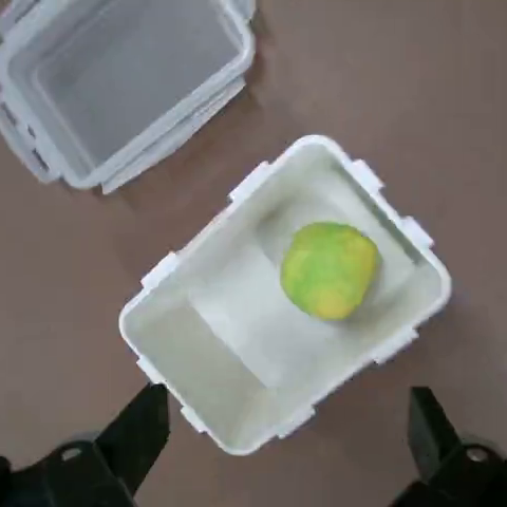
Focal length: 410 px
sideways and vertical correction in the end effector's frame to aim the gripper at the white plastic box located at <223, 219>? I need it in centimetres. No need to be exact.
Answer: Left by 6 centimetres, up by 6 centimetres.
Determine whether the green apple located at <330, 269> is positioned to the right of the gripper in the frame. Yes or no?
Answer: Yes.
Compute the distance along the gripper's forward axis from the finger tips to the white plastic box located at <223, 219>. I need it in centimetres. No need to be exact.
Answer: 14 centimetres.
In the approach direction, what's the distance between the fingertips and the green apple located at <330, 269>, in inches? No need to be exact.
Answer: 7 inches.
